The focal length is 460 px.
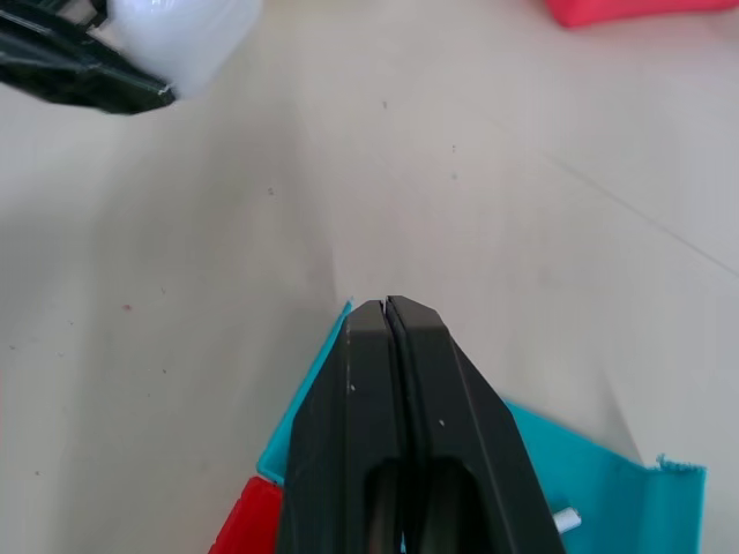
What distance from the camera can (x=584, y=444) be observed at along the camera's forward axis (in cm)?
20.1

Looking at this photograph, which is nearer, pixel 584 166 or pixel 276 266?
pixel 276 266

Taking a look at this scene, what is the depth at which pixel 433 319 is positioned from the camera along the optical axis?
3.10 inches

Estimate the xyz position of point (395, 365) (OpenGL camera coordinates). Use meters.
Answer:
(0.005, -0.014, -0.070)

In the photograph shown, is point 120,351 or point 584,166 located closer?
point 120,351

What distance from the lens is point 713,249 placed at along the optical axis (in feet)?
0.86

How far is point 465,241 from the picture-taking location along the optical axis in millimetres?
249

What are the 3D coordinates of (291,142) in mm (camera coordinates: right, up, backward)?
(-42, 78, -271)

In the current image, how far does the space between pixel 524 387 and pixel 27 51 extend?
0.22 meters

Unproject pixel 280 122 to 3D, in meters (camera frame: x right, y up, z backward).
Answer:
(-0.050, 0.092, -0.278)

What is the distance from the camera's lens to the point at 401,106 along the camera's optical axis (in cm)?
29.4

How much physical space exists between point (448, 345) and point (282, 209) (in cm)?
19.2

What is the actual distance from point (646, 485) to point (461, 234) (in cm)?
14.2

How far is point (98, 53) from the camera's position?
4.57 inches

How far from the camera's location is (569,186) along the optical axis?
274mm

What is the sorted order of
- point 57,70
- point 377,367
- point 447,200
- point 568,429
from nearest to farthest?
point 377,367 < point 57,70 < point 568,429 < point 447,200

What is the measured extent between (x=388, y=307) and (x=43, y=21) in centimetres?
11.2

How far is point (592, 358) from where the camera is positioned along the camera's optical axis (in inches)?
8.78

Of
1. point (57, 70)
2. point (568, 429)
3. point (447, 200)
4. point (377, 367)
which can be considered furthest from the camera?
point (447, 200)

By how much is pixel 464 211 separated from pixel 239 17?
0.539ft

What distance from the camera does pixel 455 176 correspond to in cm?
27.1

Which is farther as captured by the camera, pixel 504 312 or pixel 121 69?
pixel 504 312
